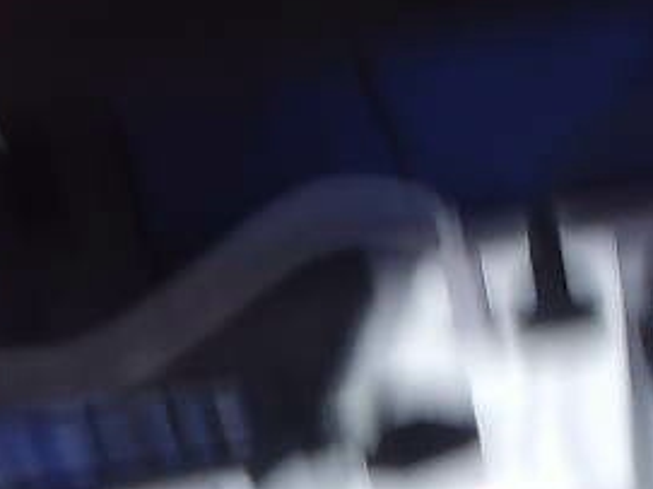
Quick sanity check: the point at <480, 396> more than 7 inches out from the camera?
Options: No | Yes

Yes

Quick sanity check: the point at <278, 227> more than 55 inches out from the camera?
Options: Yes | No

No

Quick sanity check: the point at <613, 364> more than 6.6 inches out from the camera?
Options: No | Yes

Yes

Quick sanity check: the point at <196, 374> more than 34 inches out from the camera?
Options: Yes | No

No

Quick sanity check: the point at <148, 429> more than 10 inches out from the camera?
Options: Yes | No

Yes

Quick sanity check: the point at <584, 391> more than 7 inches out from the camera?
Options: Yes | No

Yes

